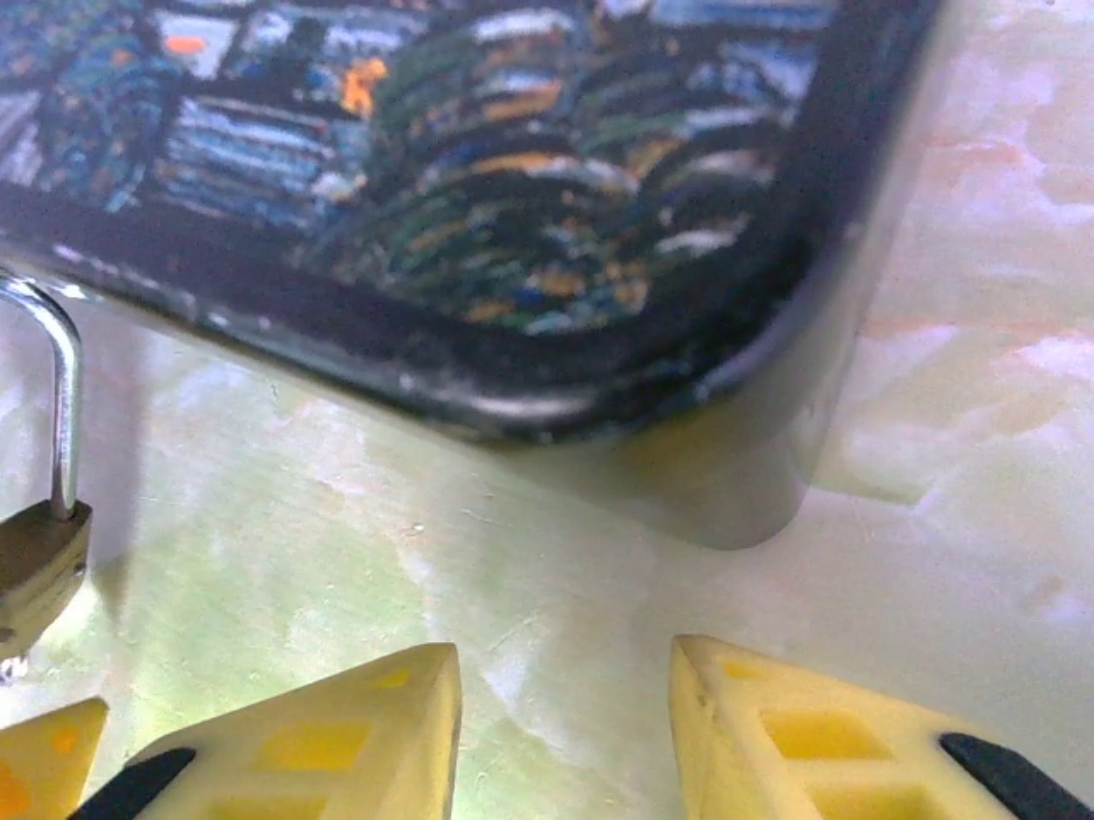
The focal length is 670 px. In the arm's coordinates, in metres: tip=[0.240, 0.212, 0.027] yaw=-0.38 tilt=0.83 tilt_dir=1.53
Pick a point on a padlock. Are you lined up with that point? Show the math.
Padlock: at (38, 573)
Where the gripper would land, going straight down: (599, 667)
Error right in the image ≈ -0.108 m
Error up in the image ≈ 0.018 m
Image right, in the arm's axes = (cos(yaw), sin(yaw)) = (cos(-0.38), sin(-0.38)) = (0.929, -0.371)
Image up, in the arm's axes = (-sin(yaw), cos(yaw)) = (0.371, 0.929)
Move = error right × image right + error up × image up = -0.108 × (0.929, -0.371) + 0.018 × (0.371, 0.929) = (-0.094, 0.057) m
Goal = tip + move = (0.240, 0.212) + (-0.094, 0.057) = (0.146, 0.269) m
Distance to move = √((-0.094)² + 0.057²) = 0.110 m
Lined up (within 0.02 m)? 0.110 ≥ 0.02, so no
